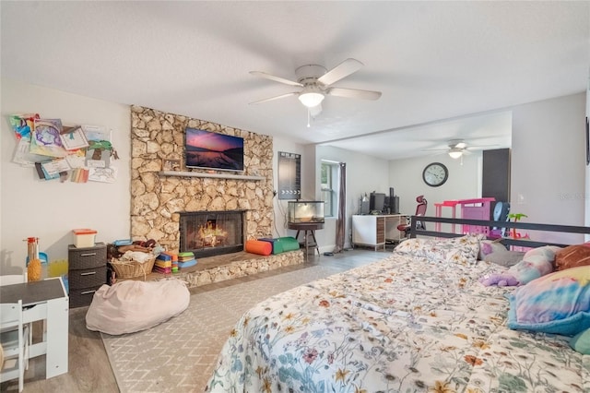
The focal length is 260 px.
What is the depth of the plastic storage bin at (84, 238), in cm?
282.4
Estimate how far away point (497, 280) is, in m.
1.786
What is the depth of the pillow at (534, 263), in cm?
174.9
